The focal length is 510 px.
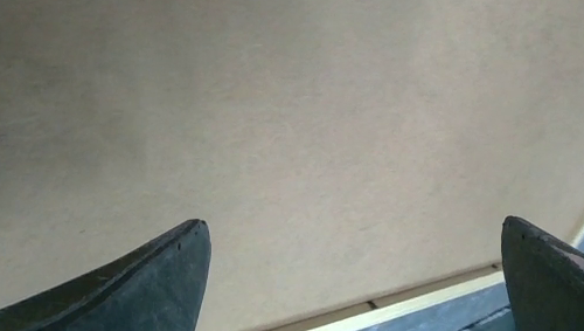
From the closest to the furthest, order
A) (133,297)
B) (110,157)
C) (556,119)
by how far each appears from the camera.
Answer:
(133,297)
(110,157)
(556,119)

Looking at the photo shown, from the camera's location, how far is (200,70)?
0.155 m

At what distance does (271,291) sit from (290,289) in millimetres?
11

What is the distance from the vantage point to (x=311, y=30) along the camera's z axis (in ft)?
0.542

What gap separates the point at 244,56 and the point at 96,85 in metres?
0.043

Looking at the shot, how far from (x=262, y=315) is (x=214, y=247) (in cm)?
6.3

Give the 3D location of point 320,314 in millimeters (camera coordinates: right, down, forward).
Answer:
(16, 81, 277)

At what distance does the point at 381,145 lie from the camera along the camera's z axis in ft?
0.714

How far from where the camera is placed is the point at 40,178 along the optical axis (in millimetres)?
152

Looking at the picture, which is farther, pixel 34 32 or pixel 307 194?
pixel 307 194

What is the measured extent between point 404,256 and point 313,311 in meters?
0.061

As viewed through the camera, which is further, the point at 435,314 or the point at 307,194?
the point at 435,314

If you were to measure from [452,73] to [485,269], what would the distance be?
0.645 ft

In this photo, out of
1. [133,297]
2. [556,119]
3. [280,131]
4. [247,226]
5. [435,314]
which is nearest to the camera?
[133,297]

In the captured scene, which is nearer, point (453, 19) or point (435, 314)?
point (453, 19)

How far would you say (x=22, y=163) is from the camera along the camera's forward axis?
0.147 m

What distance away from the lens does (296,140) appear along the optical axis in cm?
19.1

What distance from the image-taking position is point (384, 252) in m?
0.272

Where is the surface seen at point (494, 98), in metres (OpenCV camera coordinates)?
(0.100, -0.033, 0.239)

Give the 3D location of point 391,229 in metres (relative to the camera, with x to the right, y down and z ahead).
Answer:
(0.053, 0.034, 0.263)

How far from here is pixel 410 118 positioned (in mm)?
218

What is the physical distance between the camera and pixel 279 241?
0.730 ft
